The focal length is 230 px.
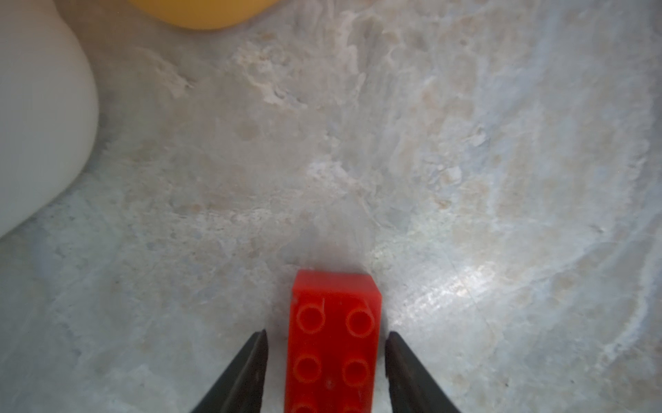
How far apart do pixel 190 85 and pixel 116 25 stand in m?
0.035

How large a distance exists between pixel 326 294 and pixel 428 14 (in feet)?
0.350

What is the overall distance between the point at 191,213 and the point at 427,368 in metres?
0.119

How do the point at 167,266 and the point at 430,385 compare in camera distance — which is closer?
the point at 430,385

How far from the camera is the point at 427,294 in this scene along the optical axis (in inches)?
3.90

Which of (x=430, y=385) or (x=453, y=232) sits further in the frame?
(x=453, y=232)

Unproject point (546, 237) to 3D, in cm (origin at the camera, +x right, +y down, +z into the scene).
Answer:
(9.3, 1.0, 9.7)

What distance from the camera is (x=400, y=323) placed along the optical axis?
100mm

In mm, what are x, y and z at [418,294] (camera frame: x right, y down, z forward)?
(40, 33, 99)

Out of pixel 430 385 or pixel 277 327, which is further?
pixel 277 327

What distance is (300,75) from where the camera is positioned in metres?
0.092

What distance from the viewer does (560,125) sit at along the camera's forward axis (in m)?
0.094

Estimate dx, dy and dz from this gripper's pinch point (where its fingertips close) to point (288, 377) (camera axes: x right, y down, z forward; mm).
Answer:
(-12, 4, -12)

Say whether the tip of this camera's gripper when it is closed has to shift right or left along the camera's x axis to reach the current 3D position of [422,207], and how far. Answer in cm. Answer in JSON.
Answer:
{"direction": "right", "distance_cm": 4.1}

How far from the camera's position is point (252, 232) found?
9.7 centimetres

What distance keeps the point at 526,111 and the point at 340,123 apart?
0.075 metres

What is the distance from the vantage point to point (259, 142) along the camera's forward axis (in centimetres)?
9.4

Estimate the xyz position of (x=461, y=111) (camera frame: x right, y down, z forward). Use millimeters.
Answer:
(55, -38, 93)

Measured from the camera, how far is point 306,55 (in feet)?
0.301

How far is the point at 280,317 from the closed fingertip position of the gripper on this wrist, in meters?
0.021

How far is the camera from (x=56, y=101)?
6.8 centimetres

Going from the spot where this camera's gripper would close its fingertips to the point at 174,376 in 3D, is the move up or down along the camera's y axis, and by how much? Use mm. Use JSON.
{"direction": "down", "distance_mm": 17}

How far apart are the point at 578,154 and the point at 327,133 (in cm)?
10.3

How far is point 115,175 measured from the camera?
95 millimetres
